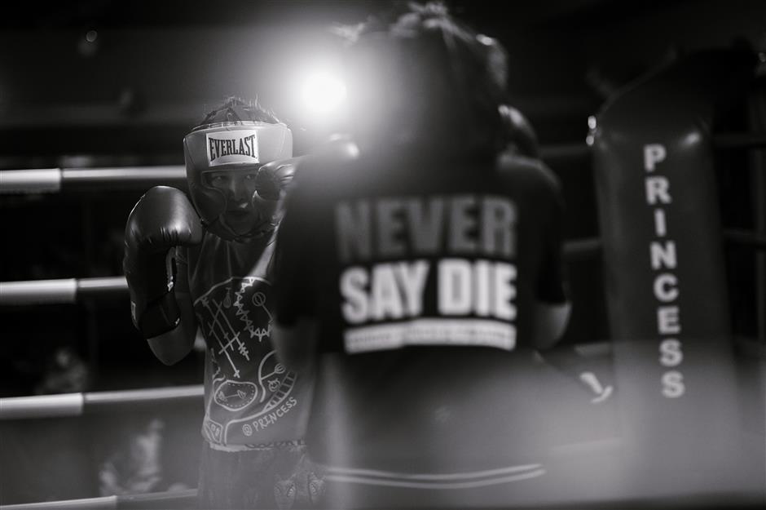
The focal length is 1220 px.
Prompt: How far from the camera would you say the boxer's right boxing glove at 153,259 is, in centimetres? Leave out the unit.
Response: 232.7

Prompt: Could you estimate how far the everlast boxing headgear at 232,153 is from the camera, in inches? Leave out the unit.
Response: 93.0

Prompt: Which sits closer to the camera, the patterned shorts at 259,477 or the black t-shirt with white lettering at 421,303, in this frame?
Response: black t-shirt with white lettering

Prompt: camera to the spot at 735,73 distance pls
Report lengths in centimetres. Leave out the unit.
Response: 285.8

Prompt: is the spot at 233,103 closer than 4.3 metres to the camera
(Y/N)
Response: Y

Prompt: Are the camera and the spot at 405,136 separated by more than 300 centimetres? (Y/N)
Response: N

